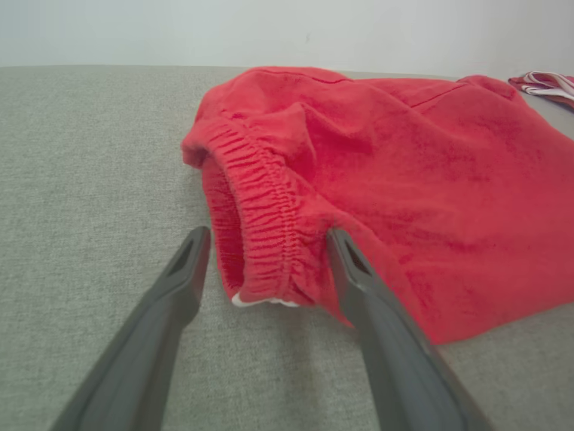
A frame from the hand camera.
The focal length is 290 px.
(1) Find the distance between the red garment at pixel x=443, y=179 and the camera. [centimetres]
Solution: 18.9
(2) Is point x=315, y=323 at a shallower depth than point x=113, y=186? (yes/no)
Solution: Yes.
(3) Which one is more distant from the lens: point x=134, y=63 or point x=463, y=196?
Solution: point x=134, y=63
